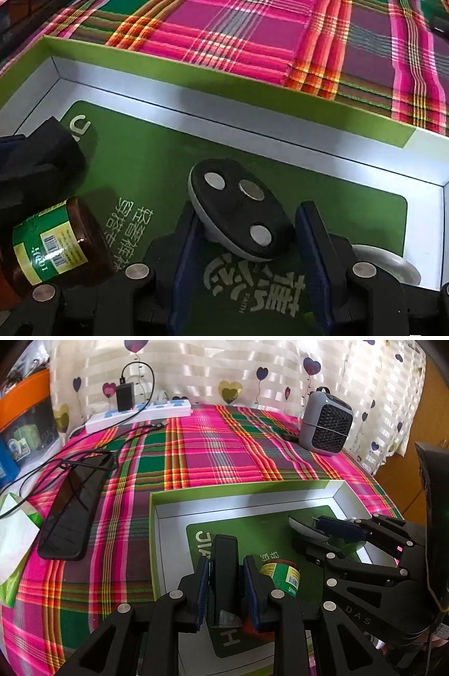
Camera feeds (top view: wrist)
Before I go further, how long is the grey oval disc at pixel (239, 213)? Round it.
Roughly 4 cm.
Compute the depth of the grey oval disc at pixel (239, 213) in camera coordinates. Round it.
Looks like 11 cm.
